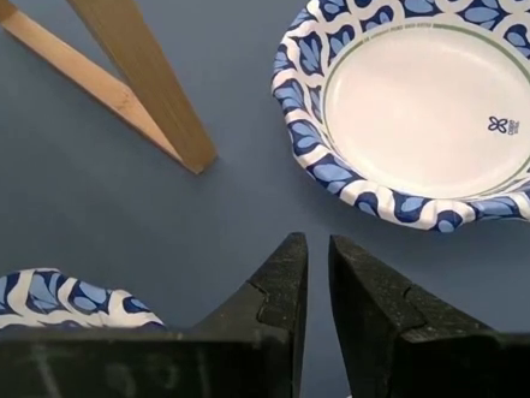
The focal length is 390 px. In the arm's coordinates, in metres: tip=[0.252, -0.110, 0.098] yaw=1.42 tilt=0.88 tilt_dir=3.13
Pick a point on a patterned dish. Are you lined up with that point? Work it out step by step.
Patterned dish: pixel (458, 85)
Spot straight below the gripper: (340, 317)
Offset right in the image ≈ 0.085 m
Offset up in the image ≈ 0.138 m
Image right, in the arm's axes = (cos(yaw), sin(yaw)) = (cos(1.42), sin(1.42)) = (0.150, 0.989)
Image up, in the arm's axes = (-sin(yaw), cos(yaw)) = (-0.989, 0.150)
Move = offset right × image right + offset up × image up = 0.085 × (0.150, 0.989) + 0.138 × (-0.989, 0.150) = (-0.124, 0.105) m
Target = tip + move = (0.252, -0.110) + (-0.124, 0.105) = (0.128, -0.005) m
Length of the move = √((-0.124)² + 0.105²) = 0.162 m
Lined up (within 0.02 m)? 0.162 ≥ 0.02, so no
